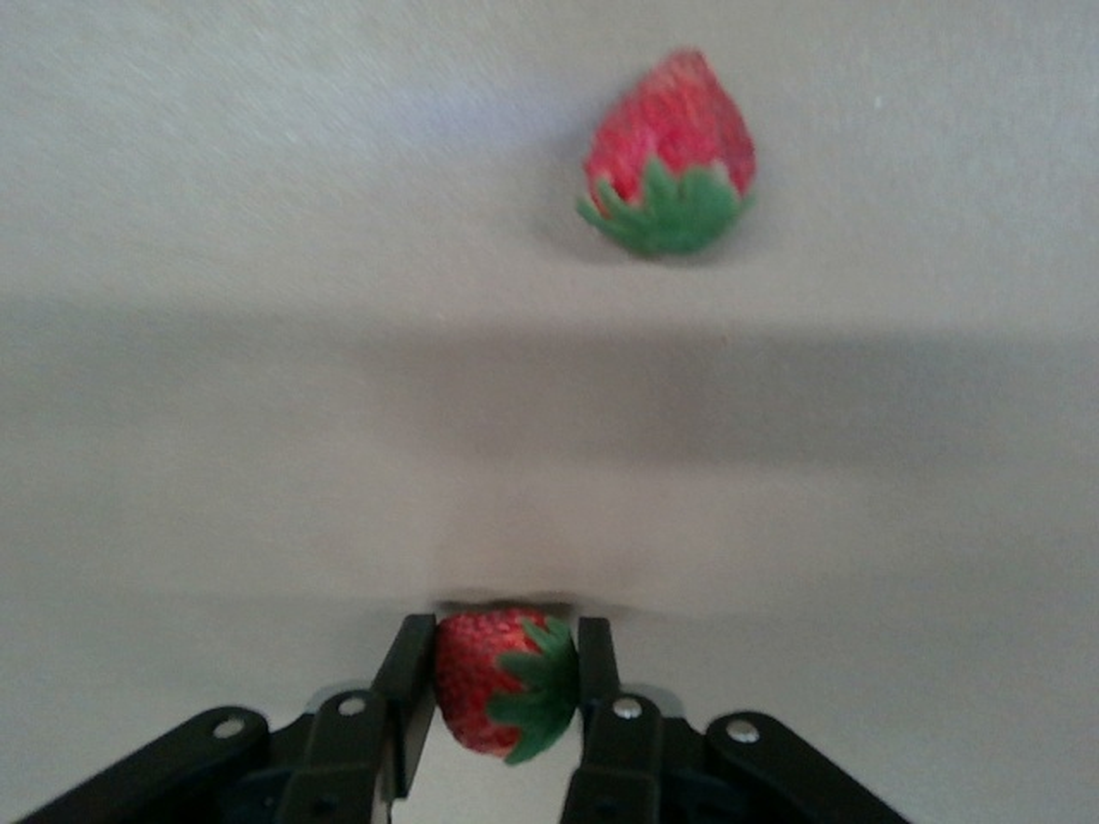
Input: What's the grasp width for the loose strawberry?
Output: About 1.2 in.
